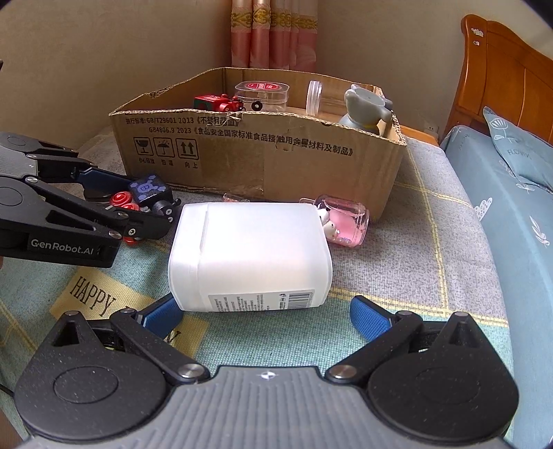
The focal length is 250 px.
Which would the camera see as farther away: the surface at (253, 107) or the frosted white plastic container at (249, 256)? The surface at (253, 107).
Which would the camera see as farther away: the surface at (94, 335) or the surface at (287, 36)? The surface at (287, 36).
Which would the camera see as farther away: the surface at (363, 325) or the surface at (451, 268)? The surface at (451, 268).
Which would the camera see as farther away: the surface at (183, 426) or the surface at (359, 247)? The surface at (359, 247).
